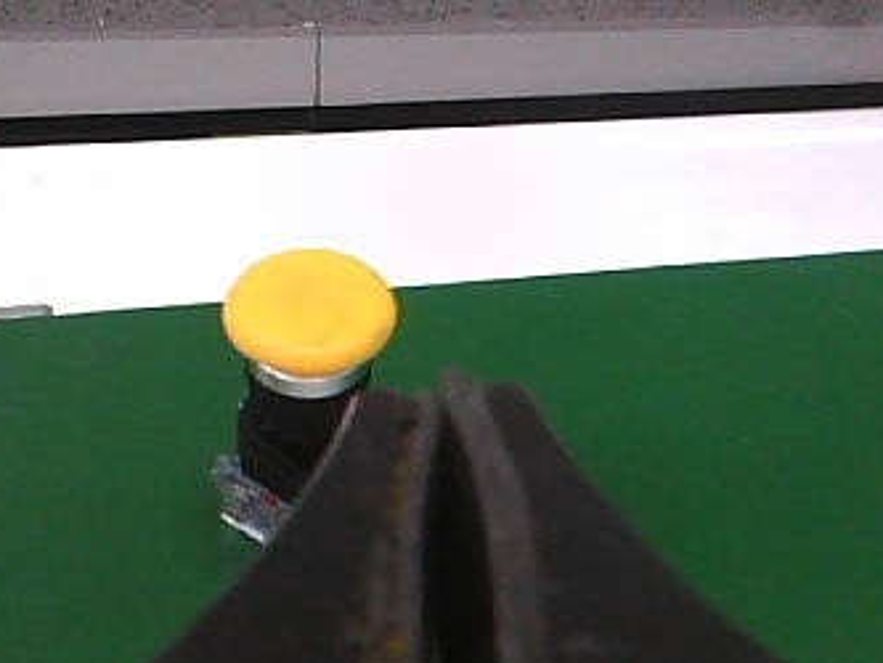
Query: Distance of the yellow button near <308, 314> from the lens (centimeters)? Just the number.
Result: 29.6
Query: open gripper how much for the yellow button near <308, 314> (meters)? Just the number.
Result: 0.039
